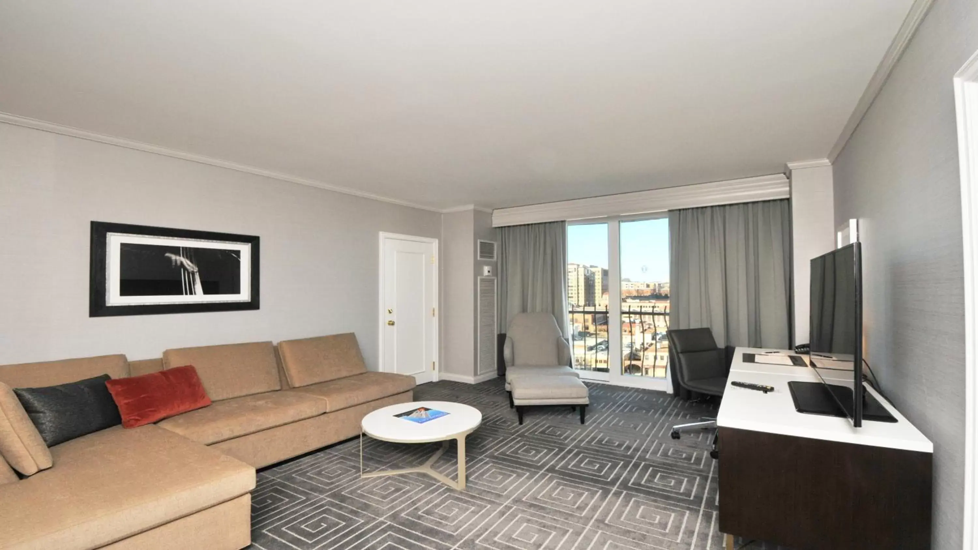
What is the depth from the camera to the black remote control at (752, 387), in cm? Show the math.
Opposite edges: (730, 383), (774, 390)
Physical size parallel to the image plane ≈ 25.9 cm
Apparent size = √((774 − 730)² + (390 − 383)²) = 45 px
Focal length ≈ 430 px
Distance from the camera = focal length × physical size ÷ apparent size = 430 × 25.9 ÷ 45 = 247.5 cm
